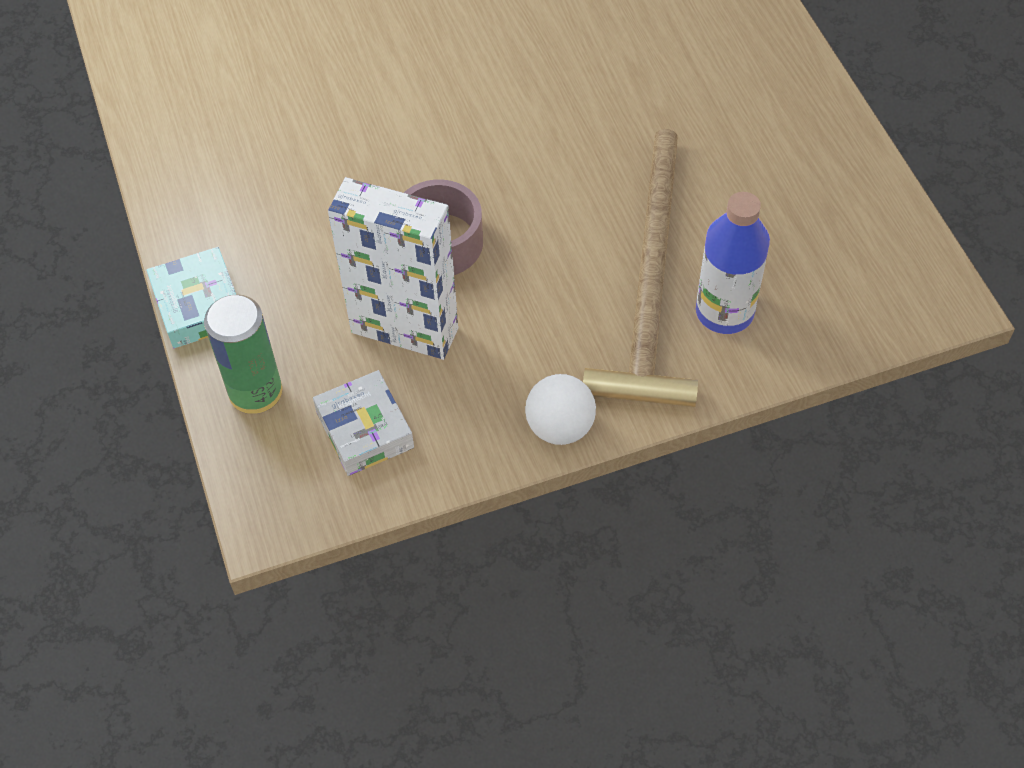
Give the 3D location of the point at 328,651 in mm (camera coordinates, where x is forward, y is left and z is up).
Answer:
(2180, 268, -391)

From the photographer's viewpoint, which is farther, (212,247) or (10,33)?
(10,33)

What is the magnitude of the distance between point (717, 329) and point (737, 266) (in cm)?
10.8

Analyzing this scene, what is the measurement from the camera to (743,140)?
64.26 inches

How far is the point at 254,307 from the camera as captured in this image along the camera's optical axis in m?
1.360

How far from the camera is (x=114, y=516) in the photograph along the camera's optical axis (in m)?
2.304

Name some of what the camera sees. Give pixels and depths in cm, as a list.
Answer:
- box (395, 267): 137.7 cm

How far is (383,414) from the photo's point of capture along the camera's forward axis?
141.9cm

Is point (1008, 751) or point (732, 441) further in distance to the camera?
point (732, 441)

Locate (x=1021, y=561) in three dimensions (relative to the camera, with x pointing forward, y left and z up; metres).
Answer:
(2.238, -0.764, -0.266)

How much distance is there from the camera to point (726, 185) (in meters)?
1.599

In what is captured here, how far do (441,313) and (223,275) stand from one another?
244 mm

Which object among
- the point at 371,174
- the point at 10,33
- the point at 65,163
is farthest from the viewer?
the point at 10,33

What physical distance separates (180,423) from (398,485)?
1067 mm

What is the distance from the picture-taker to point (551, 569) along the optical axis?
7.361 ft

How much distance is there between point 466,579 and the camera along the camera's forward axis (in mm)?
2237

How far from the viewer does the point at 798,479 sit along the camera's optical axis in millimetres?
2318

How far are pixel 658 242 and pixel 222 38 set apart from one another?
584mm
